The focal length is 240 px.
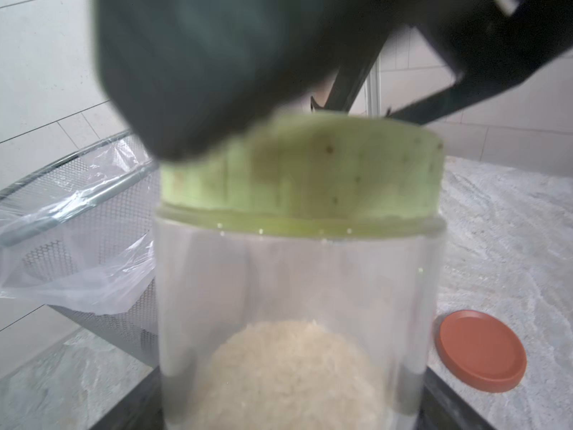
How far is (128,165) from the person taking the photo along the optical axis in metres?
0.40

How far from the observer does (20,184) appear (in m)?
0.33

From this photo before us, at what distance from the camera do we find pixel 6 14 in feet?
1.18

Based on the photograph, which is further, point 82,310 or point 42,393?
point 42,393

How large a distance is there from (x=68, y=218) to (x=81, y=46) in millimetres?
380

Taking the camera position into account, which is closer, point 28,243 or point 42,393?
point 28,243

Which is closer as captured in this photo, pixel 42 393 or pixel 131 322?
pixel 131 322

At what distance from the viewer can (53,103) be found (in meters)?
0.41

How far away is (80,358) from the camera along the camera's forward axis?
16.70 inches

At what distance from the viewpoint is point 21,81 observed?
1.269 feet

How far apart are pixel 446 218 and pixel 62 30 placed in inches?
27.82

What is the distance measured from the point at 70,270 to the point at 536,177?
73.7 centimetres

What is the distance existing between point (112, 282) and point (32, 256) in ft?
0.19

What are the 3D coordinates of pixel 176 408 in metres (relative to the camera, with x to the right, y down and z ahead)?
(-0.030, 0.050, 0.064)

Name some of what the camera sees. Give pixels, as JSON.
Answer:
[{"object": "moldy rice", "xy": [291, 369]}]

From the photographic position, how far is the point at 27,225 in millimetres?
178

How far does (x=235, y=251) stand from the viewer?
0.06 meters

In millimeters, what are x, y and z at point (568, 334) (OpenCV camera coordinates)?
(331, 131, 268)
